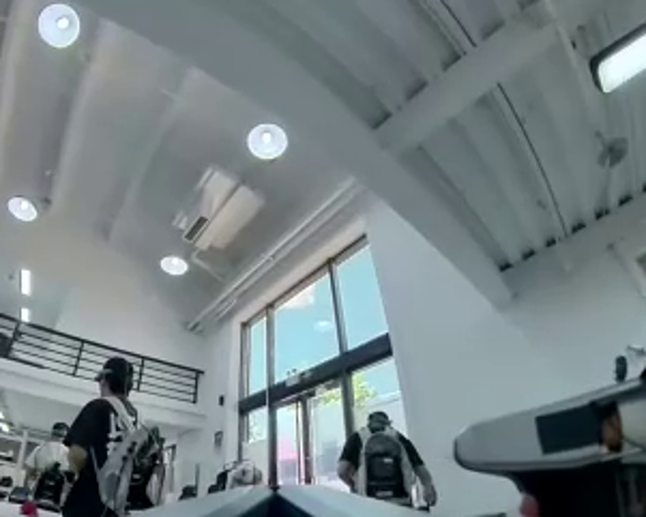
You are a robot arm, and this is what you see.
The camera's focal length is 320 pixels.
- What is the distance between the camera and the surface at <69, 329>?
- It's 471 cm away.
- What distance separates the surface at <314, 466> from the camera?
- 370 cm from the camera.
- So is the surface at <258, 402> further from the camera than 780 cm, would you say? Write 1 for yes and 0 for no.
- 0
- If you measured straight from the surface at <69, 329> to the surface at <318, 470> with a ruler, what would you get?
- Somewhere around 502 cm.
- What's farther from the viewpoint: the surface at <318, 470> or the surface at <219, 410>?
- I'd go with the surface at <219, 410>.
